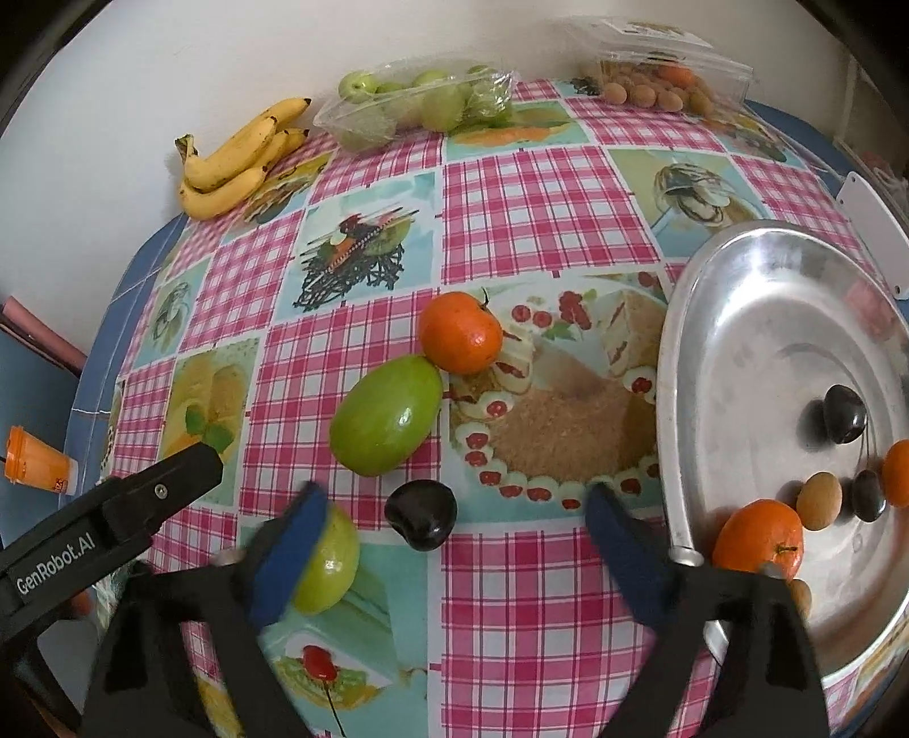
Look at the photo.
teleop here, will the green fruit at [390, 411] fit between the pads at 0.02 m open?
No.
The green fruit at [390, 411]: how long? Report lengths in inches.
2.1 in.
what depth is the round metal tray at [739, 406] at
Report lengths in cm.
11.8 cm.
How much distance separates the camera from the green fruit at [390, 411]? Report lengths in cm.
12.8 cm.
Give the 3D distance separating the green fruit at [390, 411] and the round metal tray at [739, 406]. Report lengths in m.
0.153 m.
